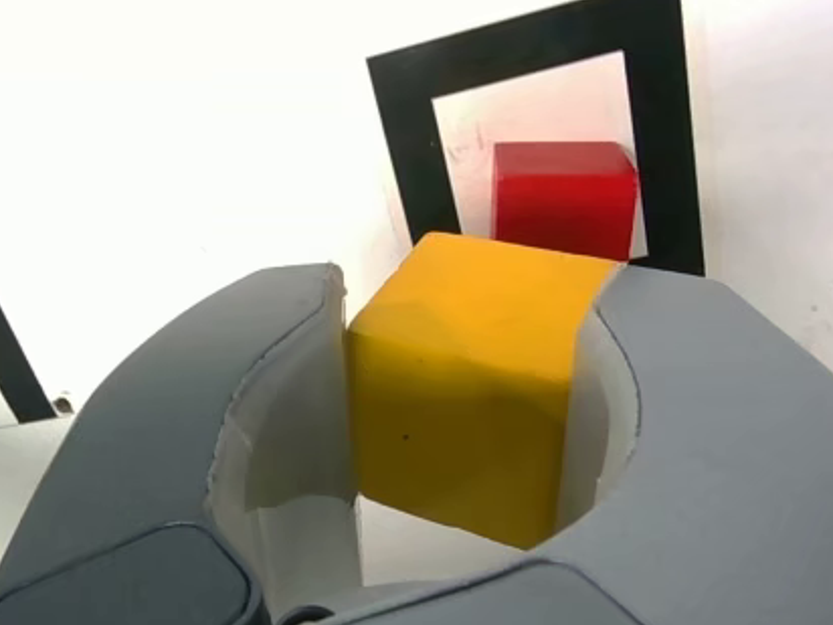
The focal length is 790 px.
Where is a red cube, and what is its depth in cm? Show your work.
Pixel: (563, 199)
Edges: (494, 196), (635, 202)
Size in pixels = √((635 - 494)² + (202 - 196)²) = 141 px
Actual size ≈ 4.0 cm
Depth = focal length × actual size / size in pixels = 790 × 4.0 / 141 = 22.4 cm
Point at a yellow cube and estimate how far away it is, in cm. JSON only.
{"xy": [472, 387], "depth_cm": 11.4}
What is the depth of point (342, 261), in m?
0.292
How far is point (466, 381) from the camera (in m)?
0.114
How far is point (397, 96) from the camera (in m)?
0.263
